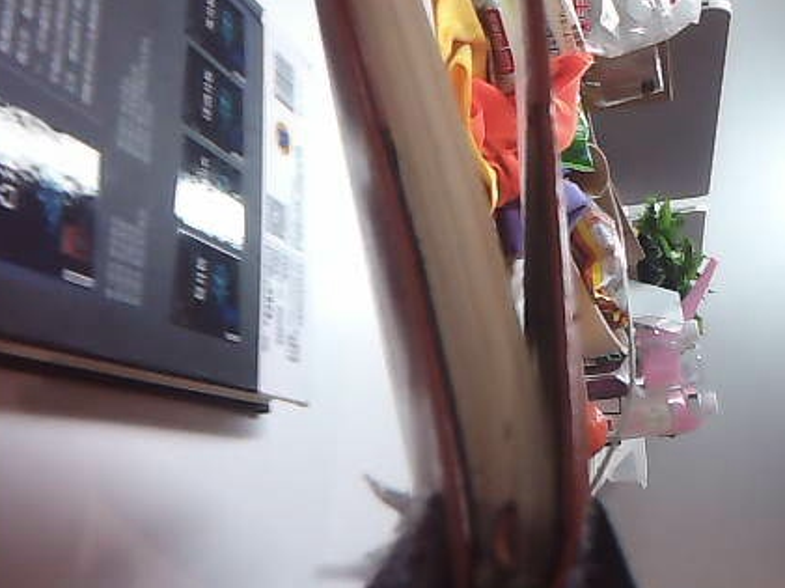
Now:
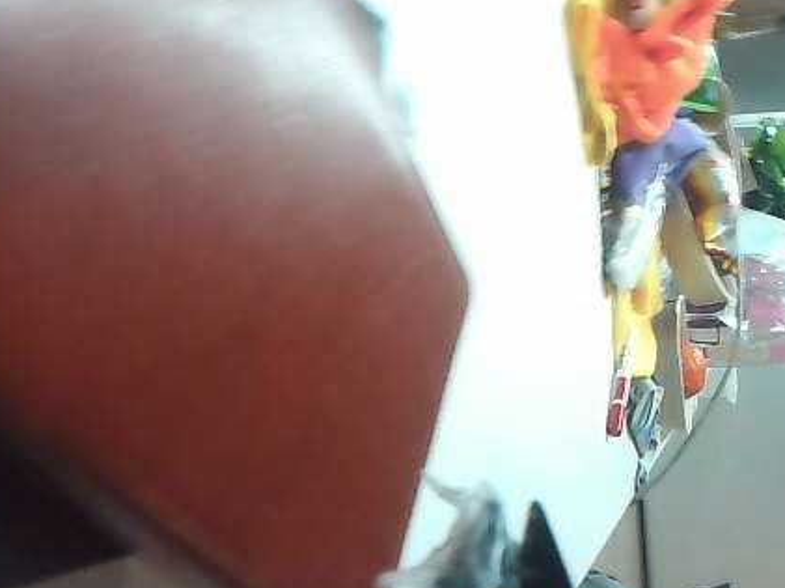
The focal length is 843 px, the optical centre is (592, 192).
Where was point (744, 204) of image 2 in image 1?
[636, 275]
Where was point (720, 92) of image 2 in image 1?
[596, 156]
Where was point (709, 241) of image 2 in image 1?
[597, 291]
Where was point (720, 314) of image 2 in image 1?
[617, 372]
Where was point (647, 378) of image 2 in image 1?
hidden
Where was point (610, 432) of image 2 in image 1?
hidden
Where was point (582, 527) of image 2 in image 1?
hidden
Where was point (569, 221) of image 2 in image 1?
hidden
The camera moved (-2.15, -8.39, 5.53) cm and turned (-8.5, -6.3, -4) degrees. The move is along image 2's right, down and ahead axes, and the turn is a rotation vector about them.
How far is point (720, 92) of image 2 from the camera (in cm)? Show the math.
Match in image 1: (596, 156)
Lens distortion: small
Corrected for the turn = (596, 156) rotated by (8.5, 6.3, 4) degrees = (697, 32)
Parallax in y = 32 - 92 = -60 px
Pixels from centre = 32 - 192 = -160 px
Depth = (focal length * move down - pixels from centre * move ahead) / parallax = (843 * (-8.39) - (-160) * 5.53) / (-60) = (-7072.77 - (-884.8)) / (-60) = -6187.97 / (-60) = 103.1 cm
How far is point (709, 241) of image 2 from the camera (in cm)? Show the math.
Match in image 1: (597, 291)
Lens distortion: small
Corrected for the turn = (597, 291) rotated by (8.5, 6.3, 4) degrees = (687, 169)
Parallax in y = 169 - 241 = -72 px
Pixels from centre = 169 - 192 = -23 px
Depth = (focal length * move down - pixels from centre * move ahead) / parallax = (843 * (-8.39) - (-23) * 5.53) / (-72) = (-7072.77 - (-127.19)) / (-72) = -6945.58 / (-72) = 96.5 cm
